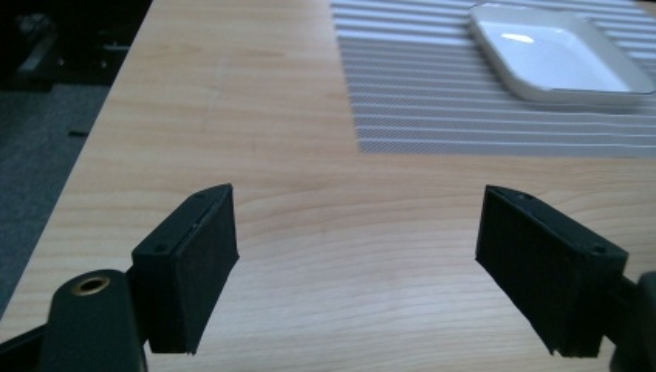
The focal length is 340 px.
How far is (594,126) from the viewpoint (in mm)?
291

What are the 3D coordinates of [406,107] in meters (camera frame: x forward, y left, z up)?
(0.273, -0.063, 0.064)

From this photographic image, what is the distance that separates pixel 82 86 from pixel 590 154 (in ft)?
4.912

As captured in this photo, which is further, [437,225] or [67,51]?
[67,51]

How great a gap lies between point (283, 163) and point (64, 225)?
0.416ft

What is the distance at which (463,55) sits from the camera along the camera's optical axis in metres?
0.333

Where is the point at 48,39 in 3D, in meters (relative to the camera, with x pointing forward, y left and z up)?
(1.234, 1.034, 0.543)

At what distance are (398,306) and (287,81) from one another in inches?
7.54

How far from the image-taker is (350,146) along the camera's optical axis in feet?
0.787

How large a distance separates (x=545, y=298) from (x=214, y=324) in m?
0.142

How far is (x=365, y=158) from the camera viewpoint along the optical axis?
235 mm

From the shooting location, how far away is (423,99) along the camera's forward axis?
0.927 ft

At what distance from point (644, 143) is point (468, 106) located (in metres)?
0.154

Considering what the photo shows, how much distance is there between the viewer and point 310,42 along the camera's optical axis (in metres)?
0.313

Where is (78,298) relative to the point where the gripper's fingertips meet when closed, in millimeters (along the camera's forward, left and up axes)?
(-56, 53, -12)

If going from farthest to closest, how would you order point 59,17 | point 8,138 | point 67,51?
1. point 67,51
2. point 59,17
3. point 8,138

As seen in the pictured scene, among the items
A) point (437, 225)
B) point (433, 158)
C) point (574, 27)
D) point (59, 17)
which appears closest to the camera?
point (437, 225)

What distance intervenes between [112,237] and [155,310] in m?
0.140

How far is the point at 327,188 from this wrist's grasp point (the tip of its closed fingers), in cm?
10.4

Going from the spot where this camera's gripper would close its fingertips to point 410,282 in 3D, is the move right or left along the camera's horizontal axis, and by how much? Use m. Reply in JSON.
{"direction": "right", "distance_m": 0.036}

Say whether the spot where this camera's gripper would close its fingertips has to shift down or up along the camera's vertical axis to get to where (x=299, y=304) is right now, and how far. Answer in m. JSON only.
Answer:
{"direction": "down", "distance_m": 0.053}

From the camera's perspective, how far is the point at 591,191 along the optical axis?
9.60 inches

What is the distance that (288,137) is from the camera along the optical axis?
0.780 feet

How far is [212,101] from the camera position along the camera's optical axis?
0.250m

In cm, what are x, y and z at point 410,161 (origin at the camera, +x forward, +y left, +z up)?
(23.9, -5.9, 1.7)

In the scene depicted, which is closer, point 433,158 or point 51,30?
point 433,158
